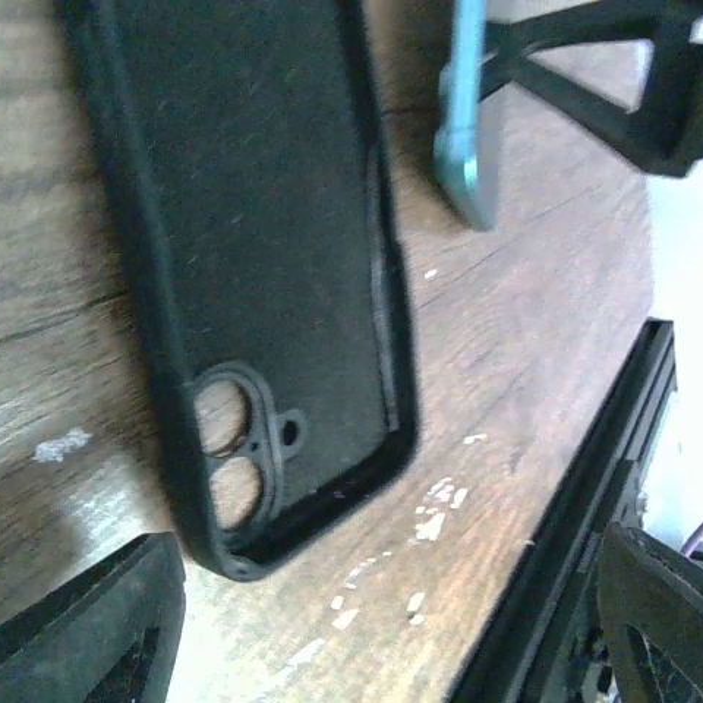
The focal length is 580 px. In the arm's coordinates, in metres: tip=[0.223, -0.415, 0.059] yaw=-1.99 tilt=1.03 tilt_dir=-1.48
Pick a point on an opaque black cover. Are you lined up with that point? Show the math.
Opaque black cover: pixel (236, 116)
Going straight down, the gripper lands at: (230, 526)
Error right in the image ≈ 0.005 m
Error up in the image ≈ 0.088 m
Image right, in the arm's axes = (cos(yaw), sin(yaw)) = (cos(-1.99), sin(-1.99)) = (-0.407, -0.913)
Image up, in the arm's axes = (-sin(yaw), cos(yaw)) = (0.913, -0.407)
Move = error right × image right + error up × image up = 0.005 × (-0.407, -0.913) + 0.088 × (0.913, -0.407) = (0.078, -0.040) m
Goal = tip + move = (0.223, -0.415) + (0.078, -0.040) = (0.301, -0.455) m
Distance to move = √(0.078² + (-0.040)²) = 0.088 m
Lined up (within 0.02 m)? 0.088 ≥ 0.02, so no
